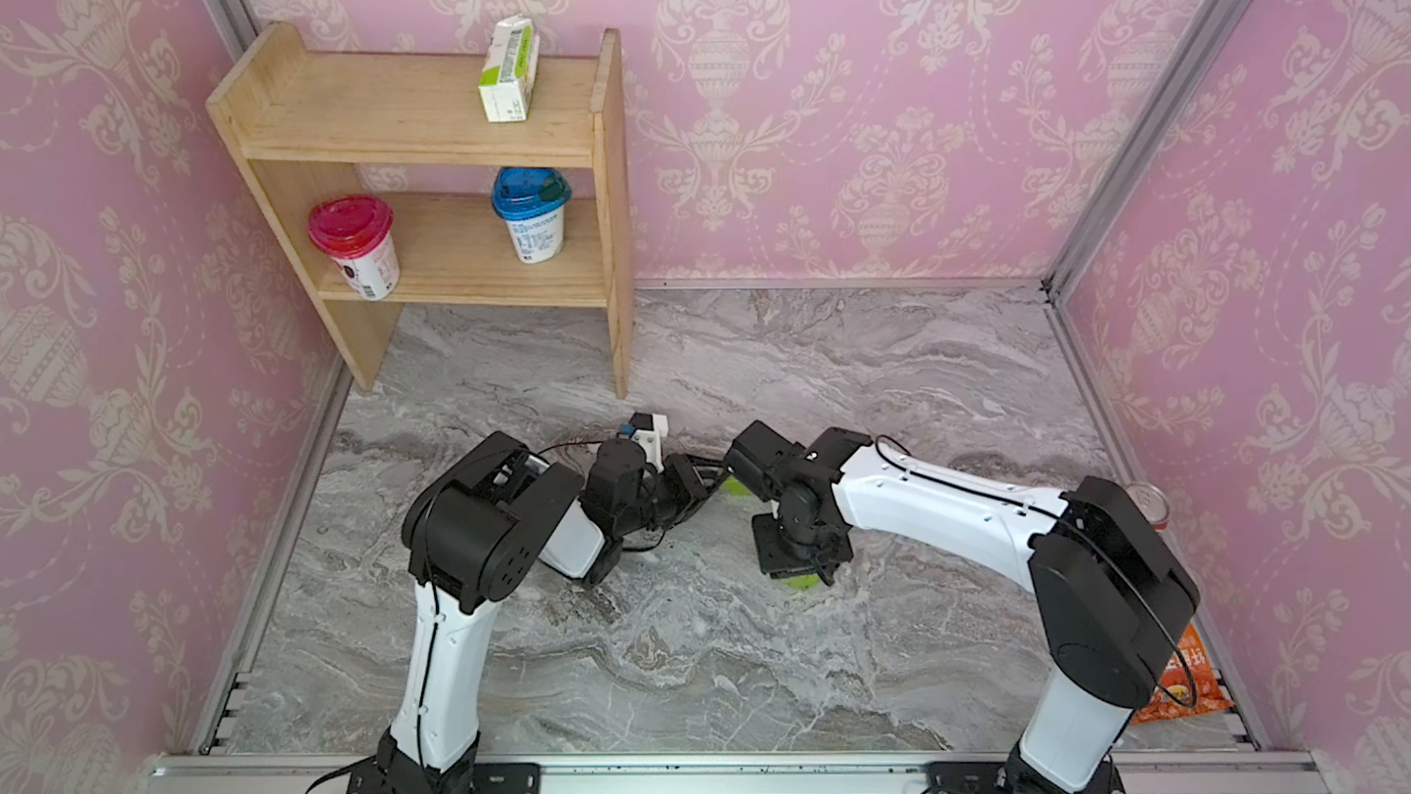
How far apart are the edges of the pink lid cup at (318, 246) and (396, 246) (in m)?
0.085
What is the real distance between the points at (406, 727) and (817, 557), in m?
0.429
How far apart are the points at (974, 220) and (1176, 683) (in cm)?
68.8
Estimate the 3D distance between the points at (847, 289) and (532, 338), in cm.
53.0
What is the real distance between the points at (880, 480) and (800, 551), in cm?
19.2
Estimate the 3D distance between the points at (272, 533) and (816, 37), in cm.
98.7
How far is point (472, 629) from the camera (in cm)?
57.4
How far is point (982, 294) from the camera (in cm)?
122.0
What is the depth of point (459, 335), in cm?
116.6
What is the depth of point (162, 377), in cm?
79.0
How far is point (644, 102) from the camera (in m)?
0.998
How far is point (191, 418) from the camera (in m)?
0.838
